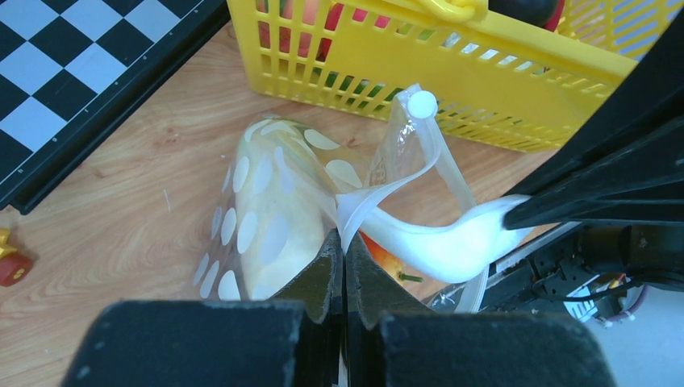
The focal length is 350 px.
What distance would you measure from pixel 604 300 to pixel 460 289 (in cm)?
23.6

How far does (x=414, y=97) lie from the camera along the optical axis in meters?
0.190

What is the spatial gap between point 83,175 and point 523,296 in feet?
1.708

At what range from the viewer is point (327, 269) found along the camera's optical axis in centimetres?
9.9

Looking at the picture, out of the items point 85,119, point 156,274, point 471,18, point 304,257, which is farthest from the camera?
point 156,274

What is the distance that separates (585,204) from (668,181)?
0.107ft

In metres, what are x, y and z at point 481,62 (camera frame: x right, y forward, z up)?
(0.097, 0.251, 0.098)

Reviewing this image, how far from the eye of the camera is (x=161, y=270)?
340mm

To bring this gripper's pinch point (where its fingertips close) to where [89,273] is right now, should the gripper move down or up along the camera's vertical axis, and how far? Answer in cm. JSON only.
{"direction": "down", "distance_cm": 5.4}

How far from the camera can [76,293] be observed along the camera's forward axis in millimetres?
317

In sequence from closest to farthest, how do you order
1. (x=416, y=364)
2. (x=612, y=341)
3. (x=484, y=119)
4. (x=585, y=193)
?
(x=416, y=364) < (x=585, y=193) < (x=484, y=119) < (x=612, y=341)

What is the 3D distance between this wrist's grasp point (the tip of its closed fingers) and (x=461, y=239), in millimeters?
56

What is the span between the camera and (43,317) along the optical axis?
30.8 cm

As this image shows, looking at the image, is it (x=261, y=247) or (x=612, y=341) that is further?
(x=612, y=341)

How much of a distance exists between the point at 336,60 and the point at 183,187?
204 mm

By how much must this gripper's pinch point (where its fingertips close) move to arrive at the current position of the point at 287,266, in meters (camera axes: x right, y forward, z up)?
(-0.037, 0.072, -0.027)

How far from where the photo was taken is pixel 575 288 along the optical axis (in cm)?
46.8

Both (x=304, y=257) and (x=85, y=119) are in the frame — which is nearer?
(x=304, y=257)

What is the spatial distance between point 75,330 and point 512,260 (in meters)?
0.488

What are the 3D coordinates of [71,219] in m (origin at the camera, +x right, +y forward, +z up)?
(-0.260, 0.324, -0.021)

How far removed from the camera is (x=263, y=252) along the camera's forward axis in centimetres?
22.8

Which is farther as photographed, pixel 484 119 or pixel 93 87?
pixel 484 119

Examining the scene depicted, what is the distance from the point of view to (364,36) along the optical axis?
0.777 feet

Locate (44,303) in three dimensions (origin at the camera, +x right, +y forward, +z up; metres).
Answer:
(-0.273, 0.310, -0.096)

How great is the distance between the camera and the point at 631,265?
39.8 cm

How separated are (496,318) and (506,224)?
0.145 meters

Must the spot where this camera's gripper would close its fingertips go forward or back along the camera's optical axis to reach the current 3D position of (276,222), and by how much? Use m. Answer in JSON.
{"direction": "forward", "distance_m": 0.082}
